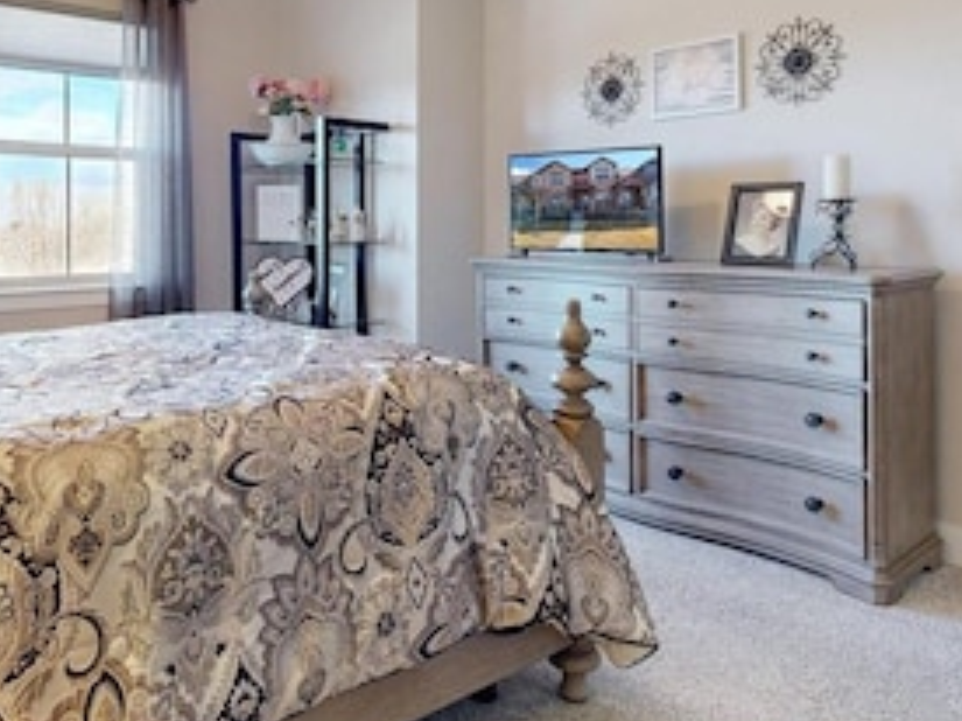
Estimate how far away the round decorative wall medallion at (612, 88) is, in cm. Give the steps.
Edge pixels: (612, 51), (612, 126)
True size: about 32.5 cm
Apparent size = 126 - 51 = 75 px
Focal length: about 850 px
Depth = focal length * true size / apparent size = 850 * 32.5 / 75 = 368.3 cm
